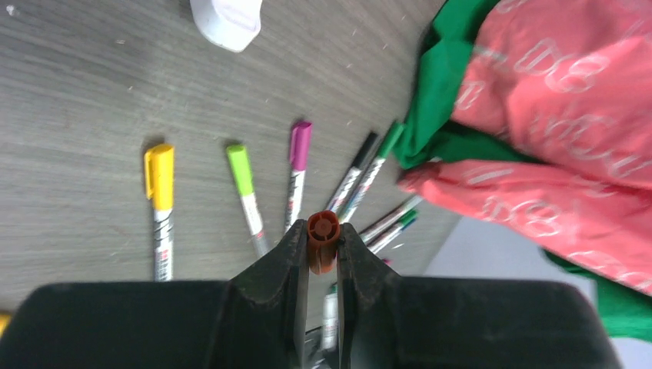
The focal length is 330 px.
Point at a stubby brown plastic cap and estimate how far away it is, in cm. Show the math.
Location: (322, 222)
Edges: (307, 242), (337, 242)
Span in the image = 337 − 307 = 30 px
Real span ≈ 1.1 cm
Distance = focal length × real span ÷ span in the image = 330 × 1.1 ÷ 30 = 12.1 cm
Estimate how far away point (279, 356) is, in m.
0.064
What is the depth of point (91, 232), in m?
0.190
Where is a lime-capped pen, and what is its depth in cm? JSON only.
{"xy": [236, 150], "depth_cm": 22.1}
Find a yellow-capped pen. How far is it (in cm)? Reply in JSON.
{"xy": [159, 155], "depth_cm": 18.2}
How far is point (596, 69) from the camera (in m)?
0.284
